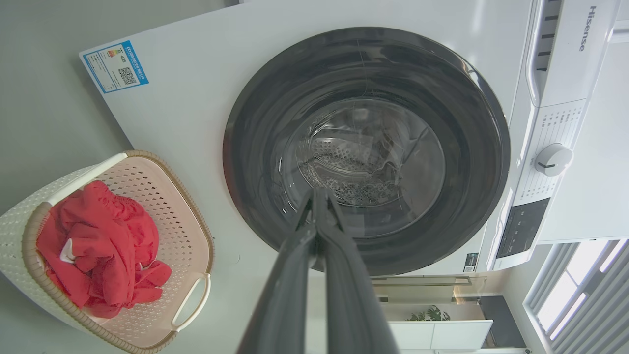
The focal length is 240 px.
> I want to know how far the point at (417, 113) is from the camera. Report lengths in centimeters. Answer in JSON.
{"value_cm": 35.7}
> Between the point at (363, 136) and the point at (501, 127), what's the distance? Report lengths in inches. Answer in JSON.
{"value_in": 8.3}
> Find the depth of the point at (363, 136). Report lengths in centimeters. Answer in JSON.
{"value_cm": 42.2}
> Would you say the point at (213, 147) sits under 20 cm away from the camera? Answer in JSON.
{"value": false}
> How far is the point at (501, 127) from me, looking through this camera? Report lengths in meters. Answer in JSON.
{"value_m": 0.361}
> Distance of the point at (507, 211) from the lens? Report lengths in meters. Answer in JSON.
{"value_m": 0.471}
